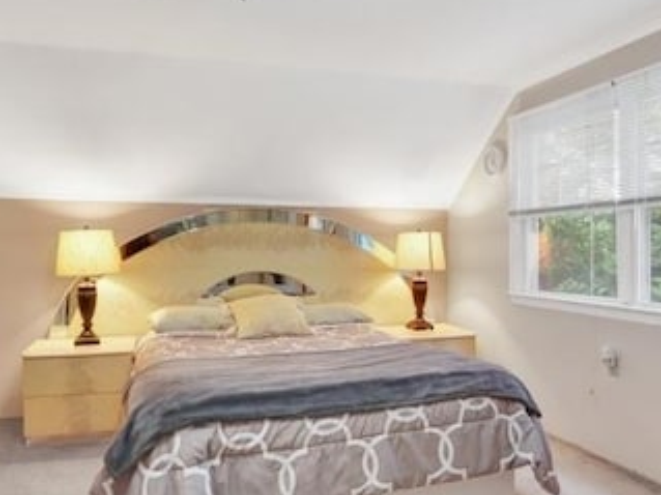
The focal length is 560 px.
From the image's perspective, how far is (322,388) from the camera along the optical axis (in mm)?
2298

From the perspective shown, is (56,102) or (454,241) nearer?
(56,102)

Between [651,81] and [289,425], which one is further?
[651,81]

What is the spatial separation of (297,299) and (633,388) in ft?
7.66

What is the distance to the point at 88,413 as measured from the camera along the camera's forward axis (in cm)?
355

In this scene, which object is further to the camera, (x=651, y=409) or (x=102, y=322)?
(x=102, y=322)

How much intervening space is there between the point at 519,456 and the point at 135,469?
160cm

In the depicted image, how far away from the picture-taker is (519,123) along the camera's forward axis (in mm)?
4019

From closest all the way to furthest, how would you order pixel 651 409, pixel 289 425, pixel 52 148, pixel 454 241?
pixel 289 425 < pixel 651 409 < pixel 52 148 < pixel 454 241

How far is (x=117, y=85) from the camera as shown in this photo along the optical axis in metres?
3.48

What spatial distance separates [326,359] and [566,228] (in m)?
1.95

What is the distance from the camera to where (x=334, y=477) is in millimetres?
2212

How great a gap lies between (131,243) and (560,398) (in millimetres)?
3145

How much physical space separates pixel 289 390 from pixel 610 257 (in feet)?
7.22

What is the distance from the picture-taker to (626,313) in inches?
126

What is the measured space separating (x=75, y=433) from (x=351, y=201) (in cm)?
270

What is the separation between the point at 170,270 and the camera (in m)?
4.23

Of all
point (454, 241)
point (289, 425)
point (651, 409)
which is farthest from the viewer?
point (454, 241)

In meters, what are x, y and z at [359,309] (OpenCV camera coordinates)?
(0.22, 0.51, 4.57)

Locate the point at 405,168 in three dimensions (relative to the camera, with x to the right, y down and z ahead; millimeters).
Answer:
(588, -641, 4576)

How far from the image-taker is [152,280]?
4183 millimetres

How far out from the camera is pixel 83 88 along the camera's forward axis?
3451 millimetres

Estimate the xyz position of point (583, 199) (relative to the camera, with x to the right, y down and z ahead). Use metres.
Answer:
(1.54, -0.29, 3.54)
